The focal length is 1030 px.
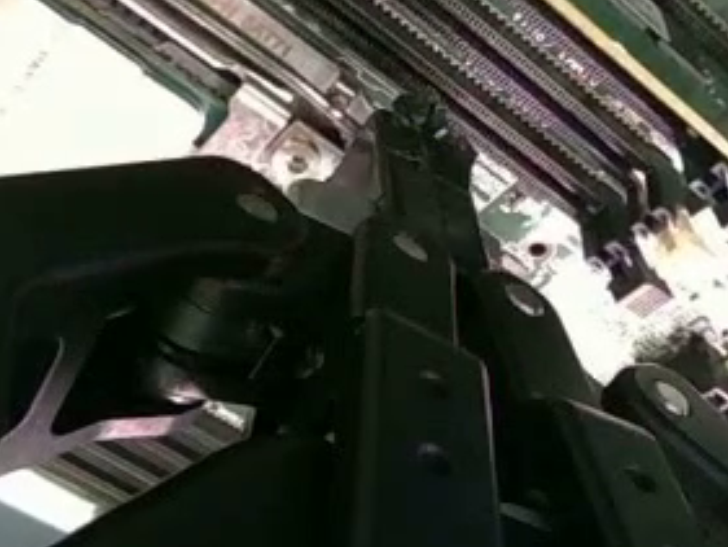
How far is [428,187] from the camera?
13.9cm

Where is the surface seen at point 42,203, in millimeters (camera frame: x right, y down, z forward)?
(-30, -7, 96)

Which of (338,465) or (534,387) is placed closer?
(338,465)

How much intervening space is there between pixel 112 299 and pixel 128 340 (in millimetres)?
12

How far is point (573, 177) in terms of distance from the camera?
164 millimetres

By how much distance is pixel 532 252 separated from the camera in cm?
18.1

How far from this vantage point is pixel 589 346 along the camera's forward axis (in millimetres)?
195

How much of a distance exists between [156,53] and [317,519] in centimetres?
9.5

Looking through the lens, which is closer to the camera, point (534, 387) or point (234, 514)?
point (234, 514)

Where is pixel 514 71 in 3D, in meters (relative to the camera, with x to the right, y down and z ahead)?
(0.022, -0.030, 0.153)

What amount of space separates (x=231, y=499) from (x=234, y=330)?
3.0 cm

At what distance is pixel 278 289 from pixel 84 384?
0.073ft

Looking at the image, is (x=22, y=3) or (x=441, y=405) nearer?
(x=441, y=405)

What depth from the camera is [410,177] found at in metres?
0.14

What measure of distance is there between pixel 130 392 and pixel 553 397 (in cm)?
4.3

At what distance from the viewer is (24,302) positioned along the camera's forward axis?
0.278ft

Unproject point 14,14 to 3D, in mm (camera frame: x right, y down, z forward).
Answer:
(-51, -38, 147)

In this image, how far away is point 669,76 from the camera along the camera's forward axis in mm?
151

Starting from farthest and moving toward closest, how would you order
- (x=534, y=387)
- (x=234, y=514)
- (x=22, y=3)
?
(x=22, y=3) → (x=534, y=387) → (x=234, y=514)

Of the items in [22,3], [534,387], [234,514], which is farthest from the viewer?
[22,3]

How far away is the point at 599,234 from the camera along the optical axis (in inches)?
6.54

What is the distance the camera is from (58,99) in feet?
0.51
